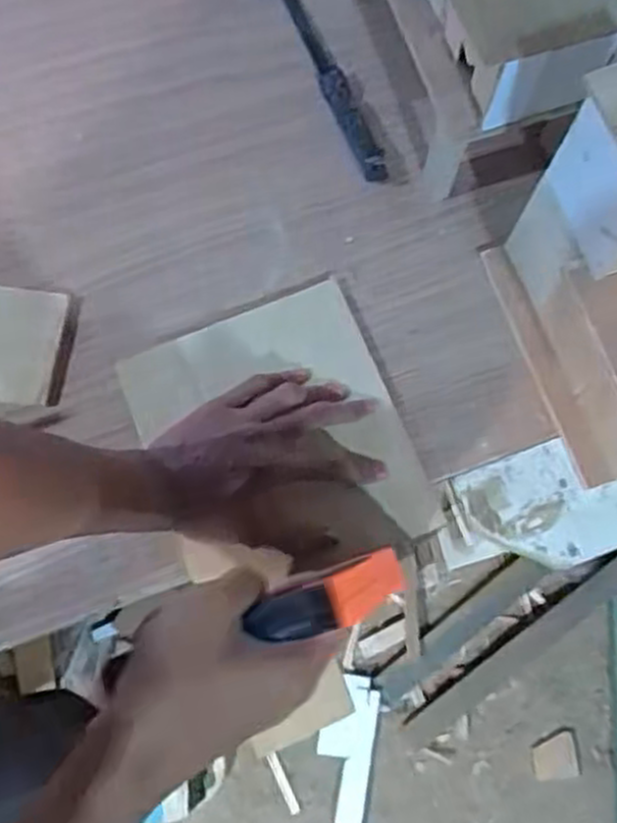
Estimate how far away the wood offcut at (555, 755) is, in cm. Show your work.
Endpoints: (562, 729), (562, 781)
Actual size ≈ 7.8 cm
Size in the image = 781 - 729 = 52 px
Focal length ≈ 780 px
Depth = focal length · actual size / size in the image = 780 · 7.8 / 52 = 117.0 cm
